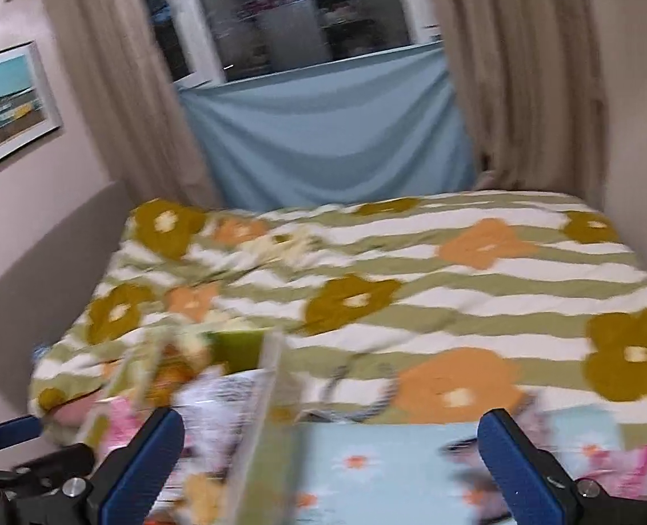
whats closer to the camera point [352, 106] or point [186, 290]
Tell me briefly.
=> Point [186, 290] is the nearer one.
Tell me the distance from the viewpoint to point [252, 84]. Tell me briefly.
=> Point [252, 84] sits about 140.1 cm away.
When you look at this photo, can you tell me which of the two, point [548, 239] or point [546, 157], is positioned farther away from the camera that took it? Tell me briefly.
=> It's point [546, 157].
